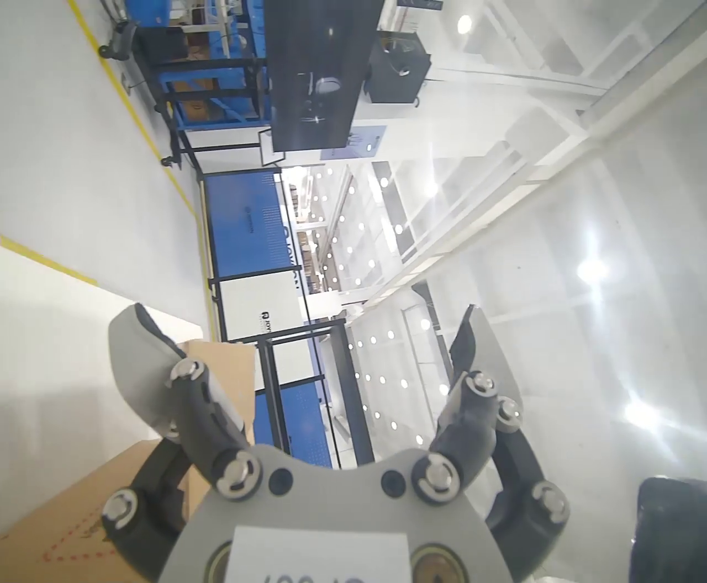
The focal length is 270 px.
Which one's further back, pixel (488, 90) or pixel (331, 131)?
pixel (488, 90)
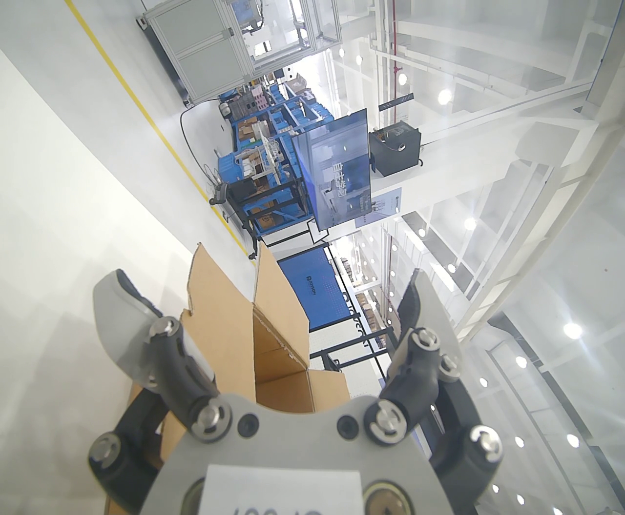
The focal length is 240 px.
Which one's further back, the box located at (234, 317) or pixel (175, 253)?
pixel (175, 253)
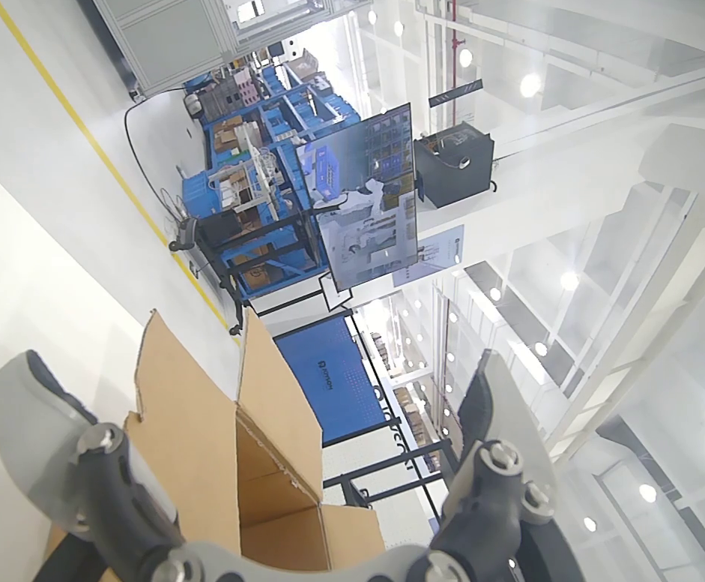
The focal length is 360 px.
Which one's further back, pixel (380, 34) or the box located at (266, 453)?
pixel (380, 34)
